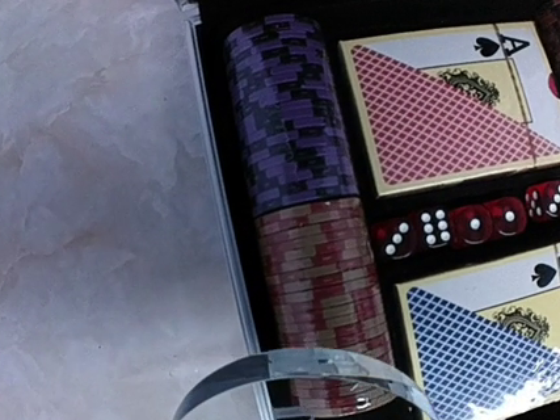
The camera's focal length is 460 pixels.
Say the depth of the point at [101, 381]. ~0.19 metres
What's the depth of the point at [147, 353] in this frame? ~0.19 metres
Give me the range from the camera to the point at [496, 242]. ~0.17 metres
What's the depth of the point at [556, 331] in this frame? ~0.16 metres
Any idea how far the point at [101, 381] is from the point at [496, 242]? ~0.18 metres
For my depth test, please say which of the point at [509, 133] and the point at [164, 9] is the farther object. the point at [164, 9]
